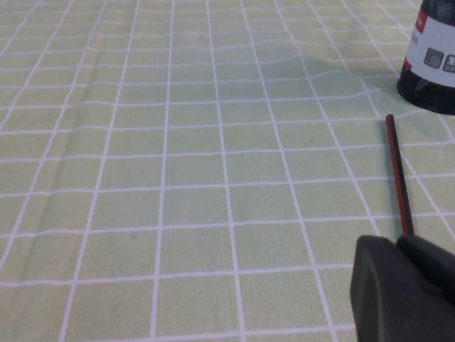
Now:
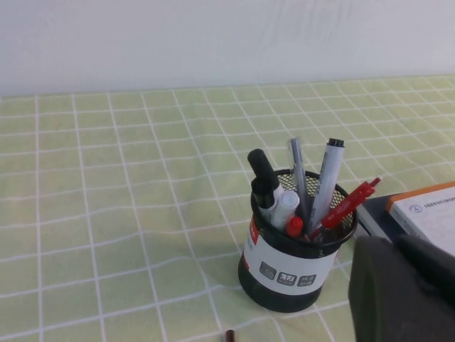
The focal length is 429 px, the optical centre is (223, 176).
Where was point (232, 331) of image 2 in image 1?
[392, 116]
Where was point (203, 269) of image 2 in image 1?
[361, 82]
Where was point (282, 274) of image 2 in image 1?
[450, 58]
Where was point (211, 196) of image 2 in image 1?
[367, 40]
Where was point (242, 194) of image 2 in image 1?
[399, 42]
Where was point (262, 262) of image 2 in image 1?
[429, 49]
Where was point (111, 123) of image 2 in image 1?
out of view
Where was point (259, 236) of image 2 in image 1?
[427, 19]
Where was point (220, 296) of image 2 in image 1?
[378, 99]
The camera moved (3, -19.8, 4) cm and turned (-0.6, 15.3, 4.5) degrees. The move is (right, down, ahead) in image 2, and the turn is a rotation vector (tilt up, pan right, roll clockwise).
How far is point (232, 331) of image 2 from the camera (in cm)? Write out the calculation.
Match in image 1: (392, 116)
Lens distortion: small
Corrected for the turn = (392, 116) rotated by (0.6, -15.3, -4.5) degrees = (265, 107)
Disparity in y = 107 − 331 = -224 px
Pixels from centre = 107 − 176 = -69 px
Depth = (focal length × move down − pixels from centre × move ahead) ÷ disparity = (429 × (-19.8) − (-69) × 4) ÷ (-224) = (-8494.2 − (-276)) ÷ (-224) = -8218.2 ÷ (-224) = 36.7 cm
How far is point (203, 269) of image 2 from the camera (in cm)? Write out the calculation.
Match in image 1: (361, 82)
Lens distortion: small
Corrected for the turn = (361, 82) rotated by (0.6, -15.3, -4.5) degrees = (235, 76)
Disparity in y = 76 − 269 = -193 px
Pixels from centre = 76 − 176 = -100 px
Depth = (focal length × move down − pixels from centre × move ahead) ÷ disparity = (429 × (-19.8) − (-100) × 4) ÷ (-193) = (-8494.2 − (-400)) ÷ (-193) = -8094.2 ÷ (-193) = 41.9 cm
